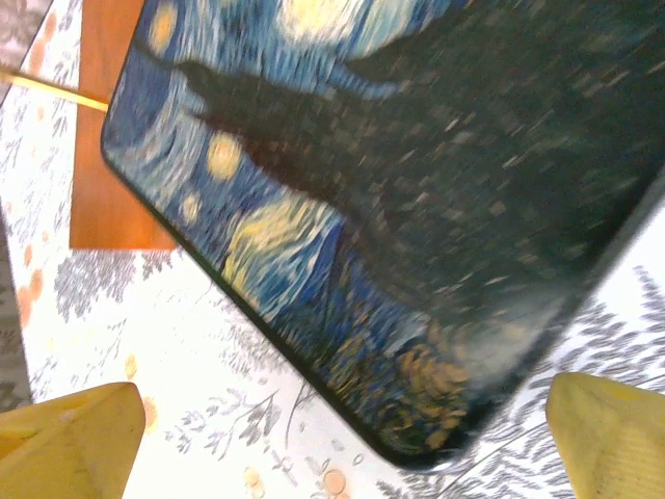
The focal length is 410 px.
is the surface at (138, 366) more distant from the lens than the surface at (593, 95) Yep
I'd like the distance from the camera to the surface at (79, 153). (Unit: mm) 325 mm
Tell me how far into the scene the surface at (275, 137) sits, measured from the camera. (Unit: mm) 110 mm
So how far away from us is the surface at (68, 19) in this picture in mm? 394 mm
what depth is the surface at (6, 260) at
(Unit: mm) 524 mm
How far from the camera would you say the surface at (88, 133) is in mm? 319 mm
